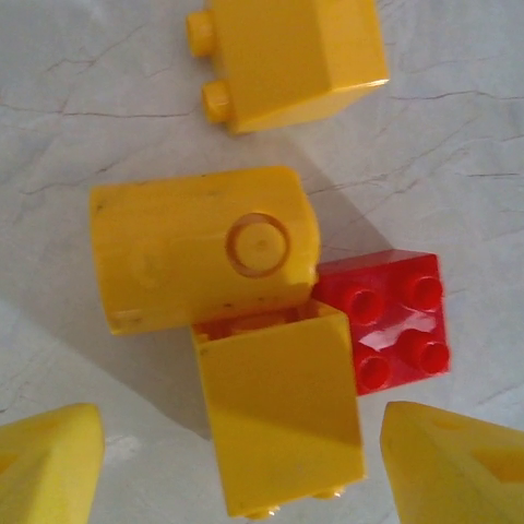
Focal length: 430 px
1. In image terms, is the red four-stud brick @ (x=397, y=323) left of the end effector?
nope
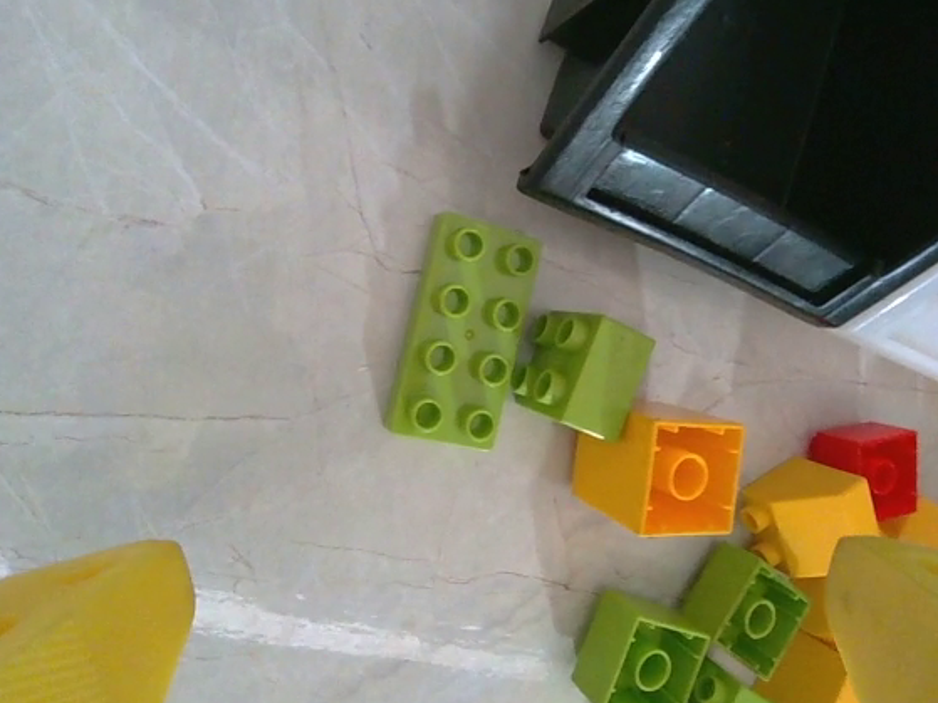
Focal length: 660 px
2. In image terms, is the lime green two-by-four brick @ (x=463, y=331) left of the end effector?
yep
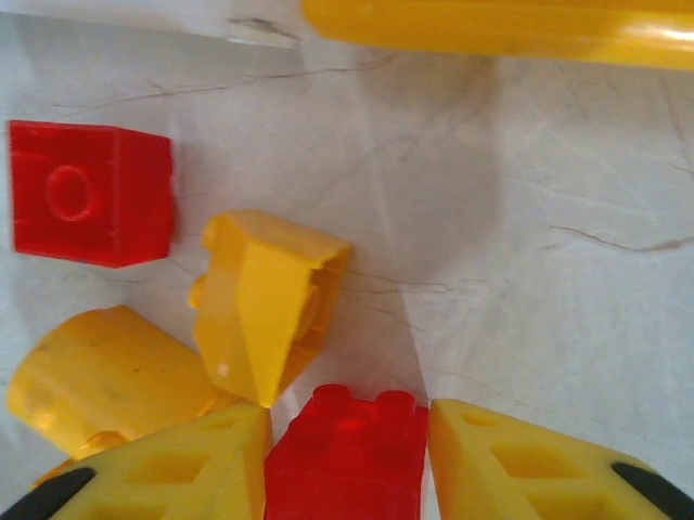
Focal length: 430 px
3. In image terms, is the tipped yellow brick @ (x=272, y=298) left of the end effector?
yep
